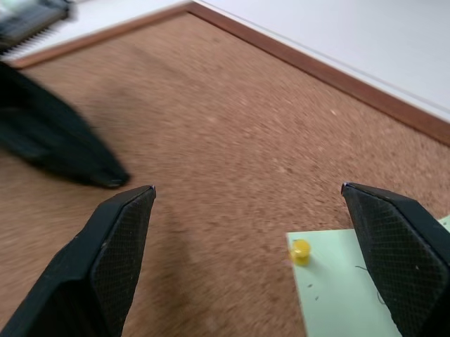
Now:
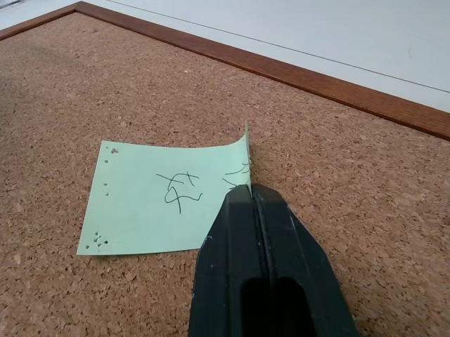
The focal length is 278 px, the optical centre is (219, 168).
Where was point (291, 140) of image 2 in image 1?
out of view
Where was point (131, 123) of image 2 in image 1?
[290, 170]
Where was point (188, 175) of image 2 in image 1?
hidden
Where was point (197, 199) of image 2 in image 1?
hidden
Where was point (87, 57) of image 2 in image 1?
[217, 73]
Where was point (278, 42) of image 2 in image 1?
[423, 89]
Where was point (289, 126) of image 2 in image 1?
out of view
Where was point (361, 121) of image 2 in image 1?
out of view
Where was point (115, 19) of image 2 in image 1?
[236, 30]
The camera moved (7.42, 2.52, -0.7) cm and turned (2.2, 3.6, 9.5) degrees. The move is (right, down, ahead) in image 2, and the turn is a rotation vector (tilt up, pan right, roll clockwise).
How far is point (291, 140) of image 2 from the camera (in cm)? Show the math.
Same point in image 1: out of view, so can't triangulate
Depth ≈ 12.8 cm
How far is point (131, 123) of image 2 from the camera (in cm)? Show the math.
Same point in image 1: (290, 170)
Lens distortion: small
Corrected for the turn = (290, 170) rotated by (-2.2, -3.6, -9.5) degrees = (272, 170)
Parallax in x = 272 - 131 = 141 px
Pixels from centre = 272 - 219 = 53 px
Depth = (focal length × move right - pixels from centre × move ahead) / parallax = (278 × 7.42 - 53 × (-0.7)) / 141 = (2062.76 - (-37.1)) / 141 = 2099.86 / 141 = 14.9 cm
